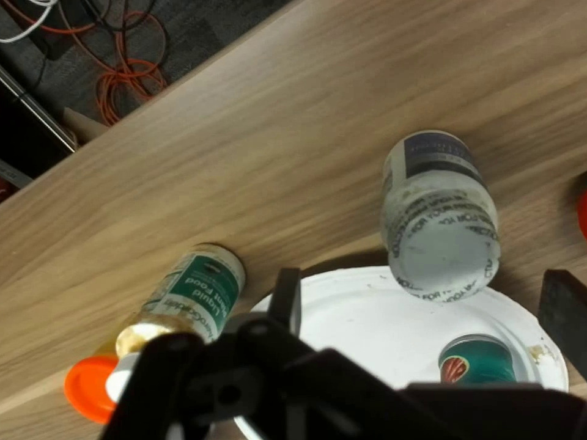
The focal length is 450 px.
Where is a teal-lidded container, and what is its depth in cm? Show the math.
Pixel: (475, 358)
Edge pixels: (438, 361), (511, 357)
Span in the image = √((511 − 438)² + (361 − 357)²) = 73 px
Real span ≈ 4.3 cm
Distance from the camera = focal length × real span / span in the image = 450 × 4.3 / 73 = 26.5 cm
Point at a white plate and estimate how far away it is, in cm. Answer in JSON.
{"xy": [388, 329], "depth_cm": 28.5}
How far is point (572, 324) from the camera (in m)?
0.138
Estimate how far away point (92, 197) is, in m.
0.264
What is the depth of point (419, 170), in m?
0.185
